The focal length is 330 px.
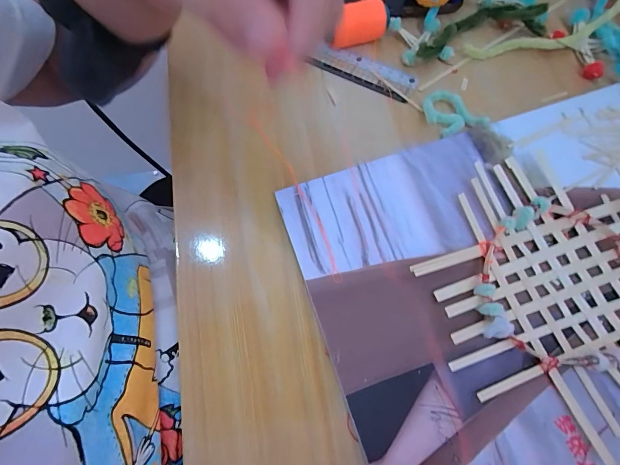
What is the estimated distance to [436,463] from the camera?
187 mm

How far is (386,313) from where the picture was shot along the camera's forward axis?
215mm

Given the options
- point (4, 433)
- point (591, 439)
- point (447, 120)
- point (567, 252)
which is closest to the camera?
point (4, 433)

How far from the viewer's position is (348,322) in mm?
213

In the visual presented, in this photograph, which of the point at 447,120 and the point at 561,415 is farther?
the point at 447,120

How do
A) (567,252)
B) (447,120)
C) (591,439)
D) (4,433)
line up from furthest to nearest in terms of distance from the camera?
(447,120), (567,252), (591,439), (4,433)

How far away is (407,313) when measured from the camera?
8.46 inches

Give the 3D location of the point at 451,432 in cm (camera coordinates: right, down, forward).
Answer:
(8.2, 11.6, 19.2)

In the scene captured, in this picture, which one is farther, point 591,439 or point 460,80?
point 460,80

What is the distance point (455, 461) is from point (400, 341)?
0.226ft

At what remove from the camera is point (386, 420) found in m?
0.19

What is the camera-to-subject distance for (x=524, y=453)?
18.8 cm

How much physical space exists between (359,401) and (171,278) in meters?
0.15

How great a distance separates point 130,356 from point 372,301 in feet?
0.48

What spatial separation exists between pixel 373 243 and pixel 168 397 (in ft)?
0.55

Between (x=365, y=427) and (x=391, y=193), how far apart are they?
152 mm

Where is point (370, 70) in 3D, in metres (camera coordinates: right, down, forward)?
(0.053, -0.140, 0.287)

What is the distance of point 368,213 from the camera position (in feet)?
0.78

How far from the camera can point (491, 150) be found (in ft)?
0.83

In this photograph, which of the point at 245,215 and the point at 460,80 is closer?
the point at 245,215

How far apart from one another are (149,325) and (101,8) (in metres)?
0.19

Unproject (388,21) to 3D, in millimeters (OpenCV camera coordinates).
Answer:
(69, -184, 290)

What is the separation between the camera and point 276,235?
0.24 metres
